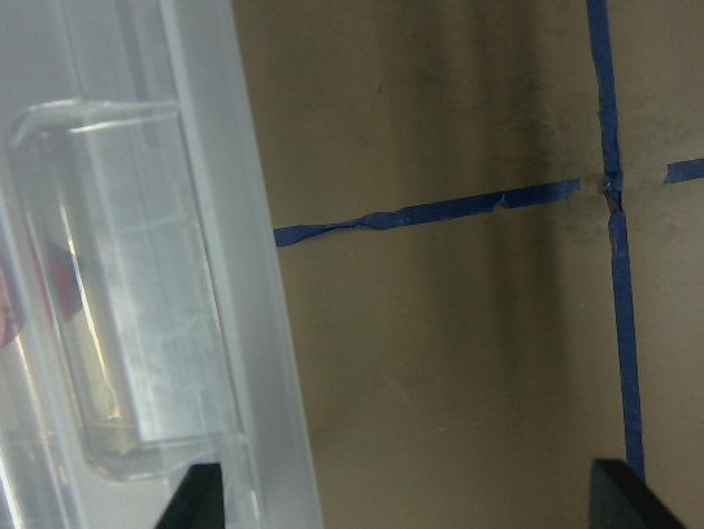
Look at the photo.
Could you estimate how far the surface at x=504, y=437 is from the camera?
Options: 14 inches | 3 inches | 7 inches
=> 14 inches
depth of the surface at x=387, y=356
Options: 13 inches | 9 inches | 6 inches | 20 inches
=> 13 inches
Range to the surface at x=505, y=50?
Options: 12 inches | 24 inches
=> 12 inches
